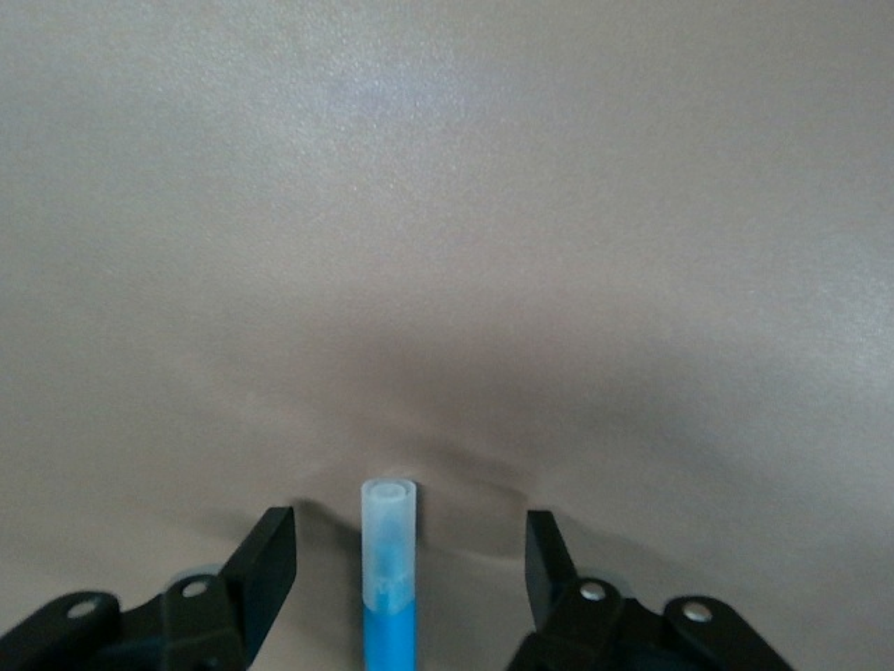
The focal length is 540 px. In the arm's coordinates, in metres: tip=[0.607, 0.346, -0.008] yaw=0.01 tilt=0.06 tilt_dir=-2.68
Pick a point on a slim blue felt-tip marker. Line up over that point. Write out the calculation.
Slim blue felt-tip marker: at (390, 629)
Where the gripper would land: (414, 534)
Offset right in the image ≈ -0.005 m
Offset up in the image ≈ -0.021 m
Image right, in the arm's axes = (cos(yaw), sin(yaw)) = (cos(0.01), sin(0.01)) = (1.000, 0.010)
Image up, in the arm's axes = (-sin(yaw), cos(yaw)) = (-0.010, 1.000)
Move = offset right * image right + offset up * image up = -0.005 * (1.000, 0.010) + (-0.021) * (-0.010, 1.000) = (-0.005, -0.021) m
Target = tip + move = (0.607, 0.346) + (-0.005, -0.021) = (0.602, 0.325) m
Distance to move = sqrt((-0.005)^2 + (-0.021)^2) = 0.022 m
Lined up already (within 0.02 m)? 0.022 >= 0.02, so no
